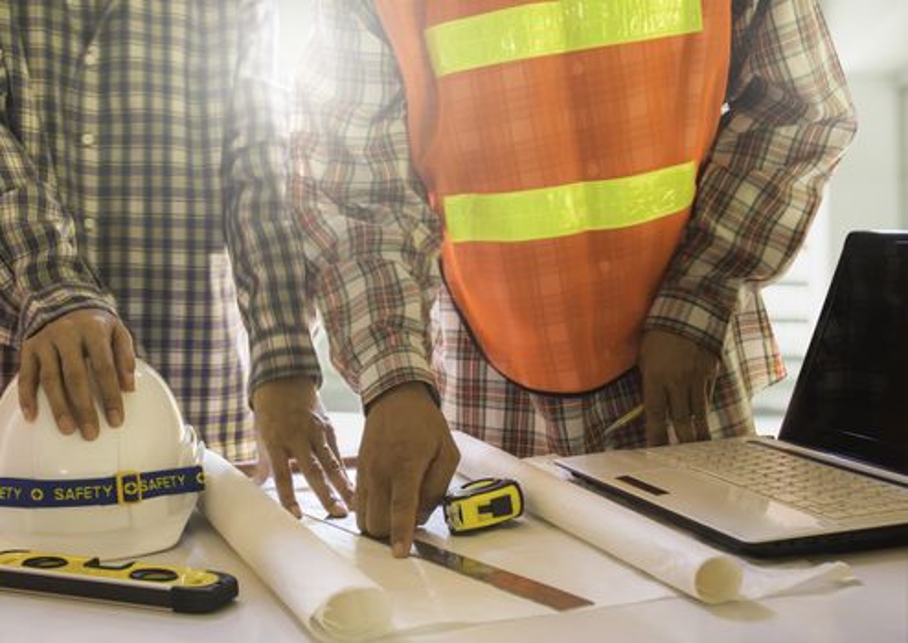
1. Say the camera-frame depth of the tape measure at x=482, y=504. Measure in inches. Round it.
62
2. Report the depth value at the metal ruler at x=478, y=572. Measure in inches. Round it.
57
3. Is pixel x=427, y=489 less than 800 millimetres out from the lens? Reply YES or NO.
NO.
